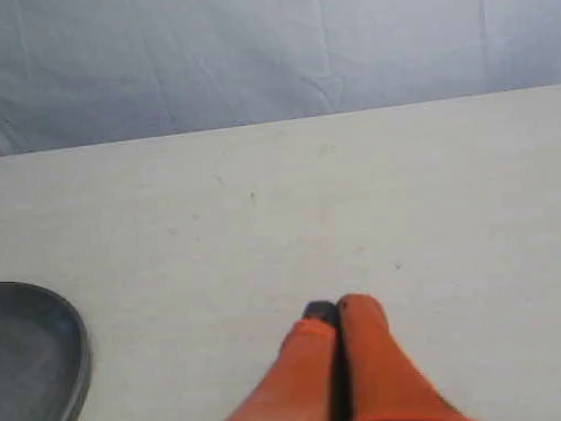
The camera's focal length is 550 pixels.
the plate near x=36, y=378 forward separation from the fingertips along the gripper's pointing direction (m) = 0.19
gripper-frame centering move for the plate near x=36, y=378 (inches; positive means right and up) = [-7, -6]
